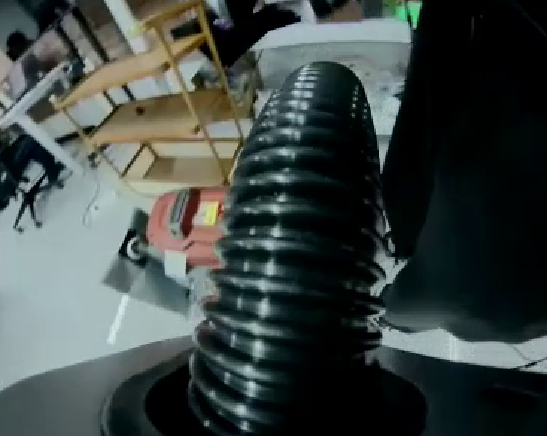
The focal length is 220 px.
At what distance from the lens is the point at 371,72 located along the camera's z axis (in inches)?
39.45

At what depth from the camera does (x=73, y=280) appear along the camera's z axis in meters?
1.017

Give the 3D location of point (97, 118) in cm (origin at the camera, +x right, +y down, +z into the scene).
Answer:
(-159.0, -92.2, 163.4)

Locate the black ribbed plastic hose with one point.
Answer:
(295, 241)

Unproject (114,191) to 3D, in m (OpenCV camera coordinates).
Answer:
(-1.058, -0.183, 1.303)

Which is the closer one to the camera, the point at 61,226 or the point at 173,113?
the point at 173,113

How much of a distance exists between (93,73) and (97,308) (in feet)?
3.812

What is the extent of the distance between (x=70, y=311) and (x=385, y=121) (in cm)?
189.8

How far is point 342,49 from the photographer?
1.032 metres

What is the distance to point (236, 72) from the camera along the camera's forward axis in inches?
36.65

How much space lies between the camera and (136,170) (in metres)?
1.181

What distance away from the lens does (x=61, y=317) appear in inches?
35.77

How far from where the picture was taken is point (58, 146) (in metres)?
1.254

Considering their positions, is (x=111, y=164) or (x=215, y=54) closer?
(x=215, y=54)

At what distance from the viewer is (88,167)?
153.2 cm

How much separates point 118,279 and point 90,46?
144.6 centimetres

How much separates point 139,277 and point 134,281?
1.9 cm

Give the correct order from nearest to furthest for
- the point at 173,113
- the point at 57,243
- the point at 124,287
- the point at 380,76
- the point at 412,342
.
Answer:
1. the point at 124,287
2. the point at 412,342
3. the point at 173,113
4. the point at 380,76
5. the point at 57,243
